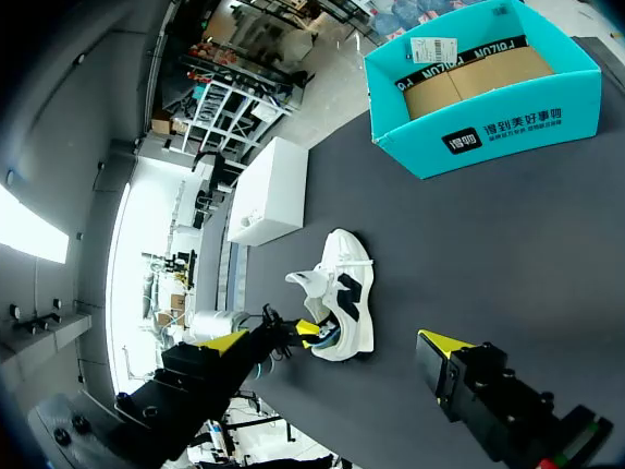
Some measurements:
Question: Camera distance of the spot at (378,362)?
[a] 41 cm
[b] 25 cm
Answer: a

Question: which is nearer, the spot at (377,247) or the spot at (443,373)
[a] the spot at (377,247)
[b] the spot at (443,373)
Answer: b

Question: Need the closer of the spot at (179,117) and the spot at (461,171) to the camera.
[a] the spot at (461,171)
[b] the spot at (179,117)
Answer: a

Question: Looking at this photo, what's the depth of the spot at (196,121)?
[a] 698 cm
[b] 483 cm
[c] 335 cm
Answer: c

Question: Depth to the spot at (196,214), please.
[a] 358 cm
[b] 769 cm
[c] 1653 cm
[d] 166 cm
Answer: a

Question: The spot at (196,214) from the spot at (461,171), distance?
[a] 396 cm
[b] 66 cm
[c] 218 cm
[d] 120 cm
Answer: a

